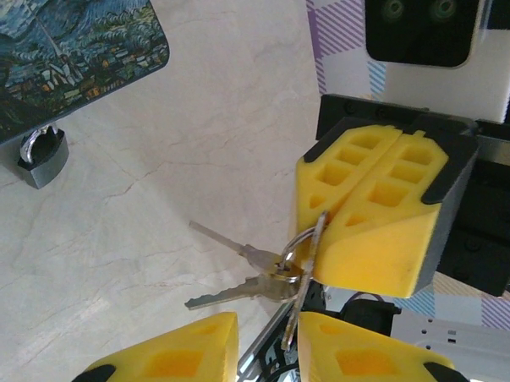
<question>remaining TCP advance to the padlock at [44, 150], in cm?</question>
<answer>Around 12cm to go.</answer>
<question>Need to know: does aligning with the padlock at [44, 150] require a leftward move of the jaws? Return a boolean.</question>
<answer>True</answer>
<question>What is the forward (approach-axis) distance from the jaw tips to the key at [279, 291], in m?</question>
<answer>It's 0.01m.</answer>
